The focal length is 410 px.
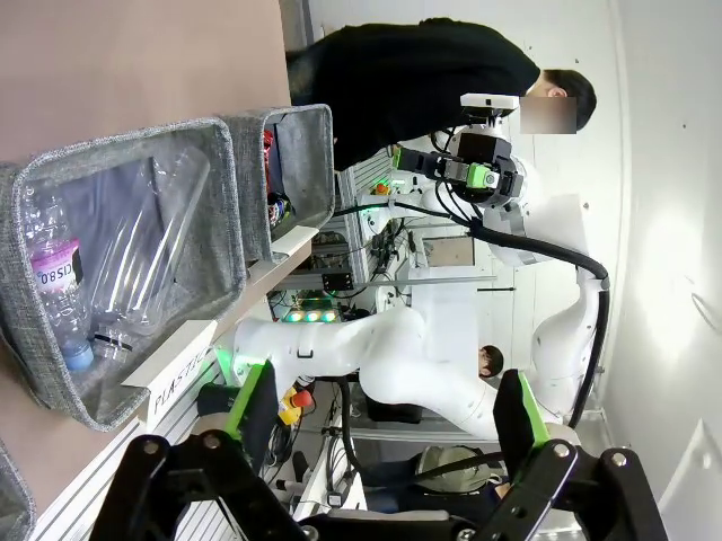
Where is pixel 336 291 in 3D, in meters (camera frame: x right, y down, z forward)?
(-0.175, -0.001, 2.174)

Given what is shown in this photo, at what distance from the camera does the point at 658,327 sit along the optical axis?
2895 millimetres

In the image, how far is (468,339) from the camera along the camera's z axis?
6.993 feet

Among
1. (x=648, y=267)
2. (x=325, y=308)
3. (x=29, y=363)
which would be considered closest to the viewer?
(x=29, y=363)

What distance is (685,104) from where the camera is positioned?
214.8 cm

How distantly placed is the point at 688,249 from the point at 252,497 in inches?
132.74

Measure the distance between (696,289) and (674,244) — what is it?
464mm

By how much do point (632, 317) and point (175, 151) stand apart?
4057 millimetres

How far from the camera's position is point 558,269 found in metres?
3.659

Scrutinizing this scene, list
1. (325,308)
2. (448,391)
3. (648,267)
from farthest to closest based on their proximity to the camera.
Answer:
(648,267), (325,308), (448,391)

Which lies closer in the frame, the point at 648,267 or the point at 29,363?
the point at 29,363

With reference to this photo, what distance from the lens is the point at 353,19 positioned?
3179 millimetres

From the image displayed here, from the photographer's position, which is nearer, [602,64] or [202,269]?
[202,269]

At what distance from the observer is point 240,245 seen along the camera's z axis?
0.496m

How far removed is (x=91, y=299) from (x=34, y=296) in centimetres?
14.1

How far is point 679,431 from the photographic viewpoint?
2.448 meters

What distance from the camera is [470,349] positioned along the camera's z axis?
208.8cm

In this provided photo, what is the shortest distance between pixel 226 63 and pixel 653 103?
11.508ft

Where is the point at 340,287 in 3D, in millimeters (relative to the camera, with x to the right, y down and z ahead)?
(-155, -19, 2155)

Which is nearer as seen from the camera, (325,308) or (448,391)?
(448,391)

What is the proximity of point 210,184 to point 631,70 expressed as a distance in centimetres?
391.2

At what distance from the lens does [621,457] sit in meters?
0.086

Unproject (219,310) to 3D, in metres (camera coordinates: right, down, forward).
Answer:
(-0.182, 0.023, 0.471)
